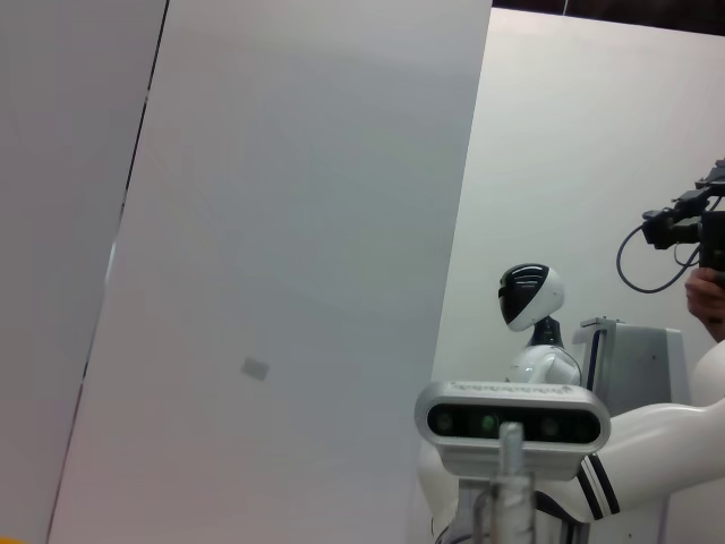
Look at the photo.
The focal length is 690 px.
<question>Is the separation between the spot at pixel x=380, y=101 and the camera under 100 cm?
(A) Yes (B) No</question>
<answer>A</answer>
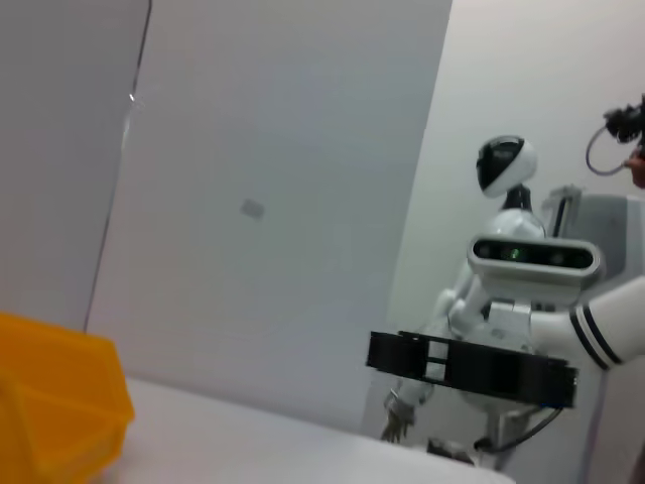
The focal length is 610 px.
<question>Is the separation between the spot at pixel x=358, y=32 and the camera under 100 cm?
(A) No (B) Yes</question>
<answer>B</answer>
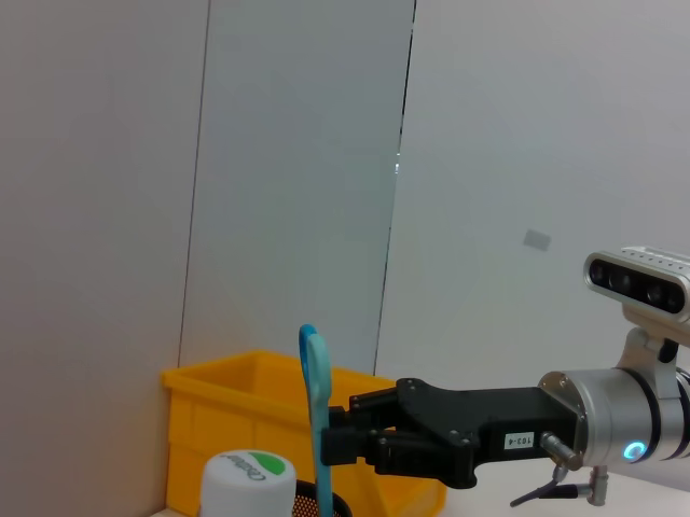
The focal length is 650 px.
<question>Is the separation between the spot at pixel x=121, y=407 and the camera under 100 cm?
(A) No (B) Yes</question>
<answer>B</answer>
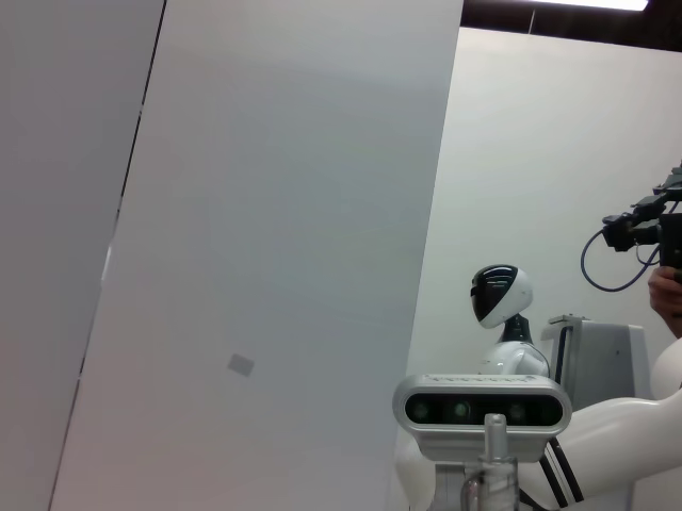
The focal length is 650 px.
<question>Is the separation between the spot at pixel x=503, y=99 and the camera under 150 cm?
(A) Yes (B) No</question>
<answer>B</answer>
